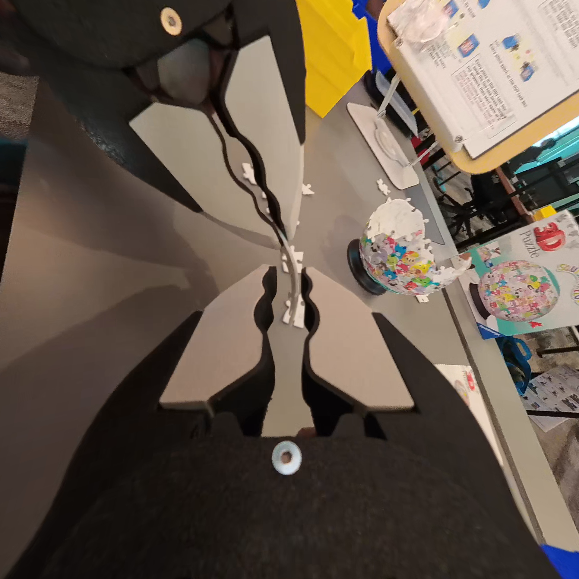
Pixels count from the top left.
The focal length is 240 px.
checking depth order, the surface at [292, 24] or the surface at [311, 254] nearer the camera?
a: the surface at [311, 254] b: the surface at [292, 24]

b

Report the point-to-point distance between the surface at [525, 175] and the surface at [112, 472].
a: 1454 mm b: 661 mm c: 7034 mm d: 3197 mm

d

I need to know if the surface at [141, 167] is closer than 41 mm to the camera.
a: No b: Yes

a

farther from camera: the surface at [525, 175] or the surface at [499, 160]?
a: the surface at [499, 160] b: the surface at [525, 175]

b

